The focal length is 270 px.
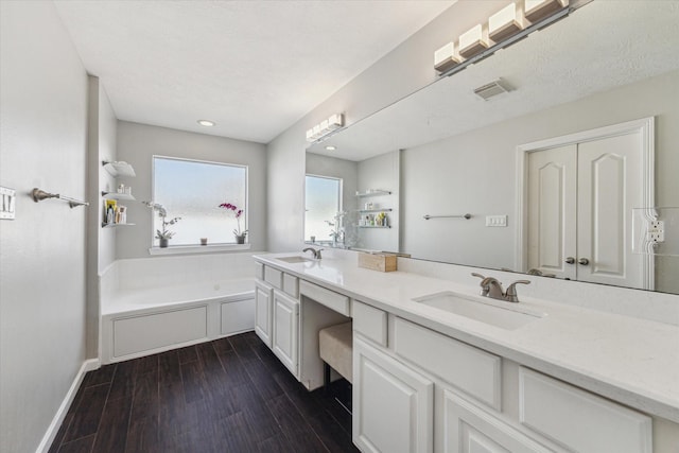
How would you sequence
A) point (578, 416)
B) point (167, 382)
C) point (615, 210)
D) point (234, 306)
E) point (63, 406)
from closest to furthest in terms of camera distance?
1. point (578, 416)
2. point (615, 210)
3. point (63, 406)
4. point (167, 382)
5. point (234, 306)

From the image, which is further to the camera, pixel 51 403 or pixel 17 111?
pixel 51 403

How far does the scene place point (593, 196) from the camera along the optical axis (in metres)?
1.05

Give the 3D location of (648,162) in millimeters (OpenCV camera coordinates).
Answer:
(1064, -219, 938)

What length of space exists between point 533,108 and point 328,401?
6.76ft

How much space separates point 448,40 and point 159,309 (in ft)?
10.2

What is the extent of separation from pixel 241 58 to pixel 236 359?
247cm

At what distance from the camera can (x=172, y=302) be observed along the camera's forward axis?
2.71 m

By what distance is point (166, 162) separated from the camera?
11.6 feet

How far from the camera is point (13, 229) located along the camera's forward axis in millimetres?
1137

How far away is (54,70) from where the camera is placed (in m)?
1.56

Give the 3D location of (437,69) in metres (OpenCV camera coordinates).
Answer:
(0.56, -0.90, 1.56)

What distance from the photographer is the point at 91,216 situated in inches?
89.7

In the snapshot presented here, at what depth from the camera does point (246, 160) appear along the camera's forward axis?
13.0 ft

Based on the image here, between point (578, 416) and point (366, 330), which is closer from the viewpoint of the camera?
point (578, 416)

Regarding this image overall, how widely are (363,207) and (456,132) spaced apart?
88 cm

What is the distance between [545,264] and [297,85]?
2241 millimetres

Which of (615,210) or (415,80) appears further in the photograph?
(415,80)

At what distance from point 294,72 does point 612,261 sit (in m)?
2.27

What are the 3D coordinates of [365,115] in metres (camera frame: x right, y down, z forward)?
(0.21, -0.88, 2.16)

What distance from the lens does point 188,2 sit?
4.98 feet

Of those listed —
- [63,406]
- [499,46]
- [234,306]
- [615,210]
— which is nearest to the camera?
[615,210]

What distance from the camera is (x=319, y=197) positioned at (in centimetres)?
275
